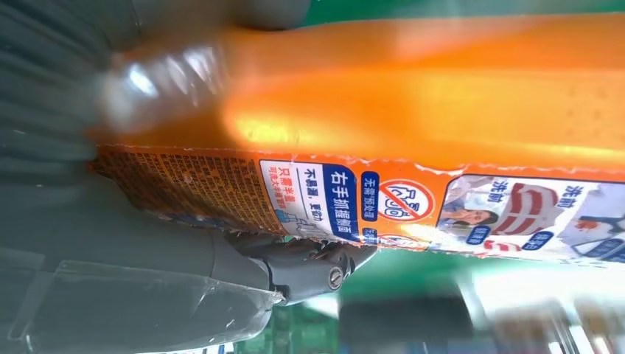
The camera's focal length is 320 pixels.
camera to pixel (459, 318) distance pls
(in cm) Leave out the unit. 54.1
